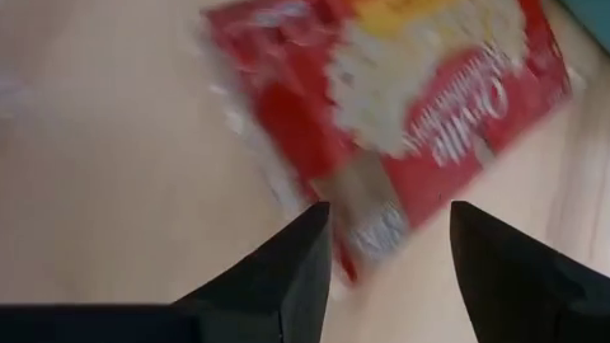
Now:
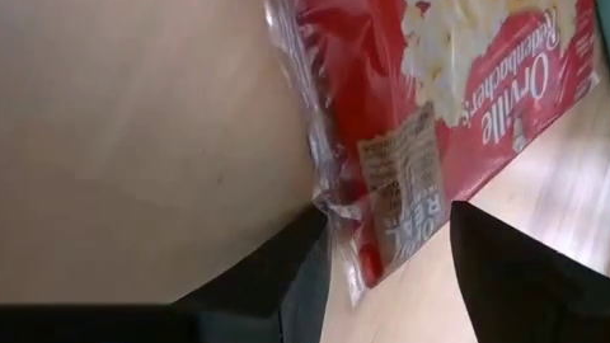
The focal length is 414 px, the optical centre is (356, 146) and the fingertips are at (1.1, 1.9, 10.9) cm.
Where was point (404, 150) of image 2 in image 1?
[353, 181]
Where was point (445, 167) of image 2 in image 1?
[399, 187]
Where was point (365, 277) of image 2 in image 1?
[345, 281]
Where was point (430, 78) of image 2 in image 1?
[366, 126]
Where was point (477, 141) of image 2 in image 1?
[430, 162]
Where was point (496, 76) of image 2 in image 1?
[438, 108]
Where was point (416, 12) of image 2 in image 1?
[340, 84]
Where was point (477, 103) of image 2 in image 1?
[421, 133]
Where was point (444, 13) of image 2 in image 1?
[367, 77]
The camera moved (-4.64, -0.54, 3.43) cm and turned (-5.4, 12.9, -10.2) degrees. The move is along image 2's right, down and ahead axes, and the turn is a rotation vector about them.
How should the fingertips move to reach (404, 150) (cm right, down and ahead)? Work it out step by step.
Same point in image 1: (353, 181)
Lens distortion: small
With the camera's turn undone = (353, 181) rotated by (5.4, -12.9, 10.2) degrees = (256, 133)
Disparity in x = 256 - 404 = -148 px
Pixels from centre = 256 - 356 = -100 px
Depth = (focal length · move right - pixels from centre · move ahead) / disparity = (414 · (-4.64) - (-100) · 3.43) / (-148) = (-1920.96 - (-343)) / (-148) = -1577.96 / (-148) = 10.7 cm
Right of the camera = (x - centre x) · depth / focal length = (404 - 356) · 10.7 / 414 = 1.2 cm
Down from the camera = (y - centre y) · depth / focal length = (150 - 146) · 10.7 / 414 = 0.1 cm
Offset = (right, down, depth) - fingertips = (1.2, 0.1, 10.7) - (1.1, 1.9, 10.9) = (0.1, -1.8, -0.2) cm
Between the fingers? maybe
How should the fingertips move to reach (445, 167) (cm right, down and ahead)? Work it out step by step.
Same point in image 1: (399, 187)
Lens distortion: small
With the camera's turn undone = (399, 187) rotated by (5.4, -12.9, 10.2) degrees = (301, 147)
Disparity in x = 301 - 445 = -144 px
Pixels from centre = 301 - 356 = -55 px
Depth = (focal length · move right - pixels from centre · move ahead) / disparity = (414 · (-4.64) - (-55) · 3.43) / (-144) = (-1920.96 - (-188.65)) / (-144) = -1732.31 / (-144) = 12.0 cm
Right of the camera = (x - centre x) · depth / focal length = (445 - 356) · 12.0 / 414 = 2.6 cm
Down from the camera = (y - centre y) · depth / focal length = (167 - 146) · 12.0 / 414 = 0.6 cm
Offset = (right, down, depth) - fingertips = (2.6, 0.6, 12.0) - (1.1, 1.9, 10.9) = (1.5, -1.3, 1.1) cm
Between the fingers? maybe
